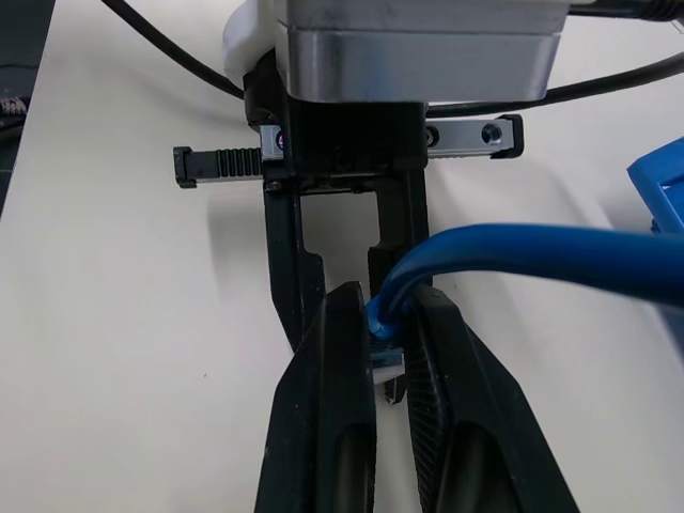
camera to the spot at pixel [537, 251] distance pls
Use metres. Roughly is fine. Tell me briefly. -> Looks like 0.05m.
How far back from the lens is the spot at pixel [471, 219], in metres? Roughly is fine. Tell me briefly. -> I'd say 0.18m.
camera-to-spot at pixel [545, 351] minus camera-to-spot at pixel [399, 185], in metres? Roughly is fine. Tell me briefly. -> Roughly 0.03m.
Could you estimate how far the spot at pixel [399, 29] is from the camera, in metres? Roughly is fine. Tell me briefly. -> The depth is 0.06m.
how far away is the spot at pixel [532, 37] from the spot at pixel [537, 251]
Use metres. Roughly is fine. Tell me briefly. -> 0.04m
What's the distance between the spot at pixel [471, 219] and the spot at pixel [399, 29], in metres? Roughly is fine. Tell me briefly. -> Close to 0.13m.
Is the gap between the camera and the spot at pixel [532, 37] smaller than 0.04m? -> no
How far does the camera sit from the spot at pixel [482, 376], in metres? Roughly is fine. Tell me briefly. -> 0.07m, roughly.
